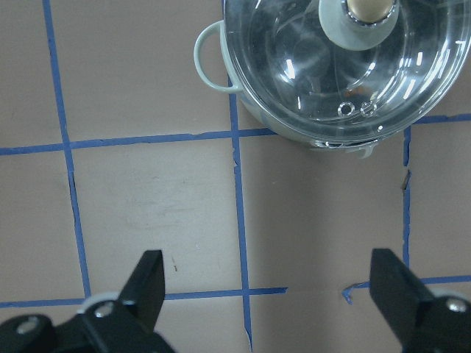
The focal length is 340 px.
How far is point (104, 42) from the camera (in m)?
0.46
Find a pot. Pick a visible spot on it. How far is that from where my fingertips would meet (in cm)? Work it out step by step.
Where the fingertips would meet: pixel (266, 258), depth: about 15.9 cm
Pot: pixel (331, 66), depth: about 41.8 cm
Ahead = object depth - fingertip depth = 41.8 - 15.9 = 25.9 cm
Right of the fingertips: about 9.8 cm
Down from the fingertips: about -17.1 cm
Straight-line distance = sqrt(ahead^2 + right^2 + down^2) = sqrt(25.9^2 + 9.8^2 + (-17.1)^2) = 32.5 cm
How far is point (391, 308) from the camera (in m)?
0.12
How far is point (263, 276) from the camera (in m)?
0.51
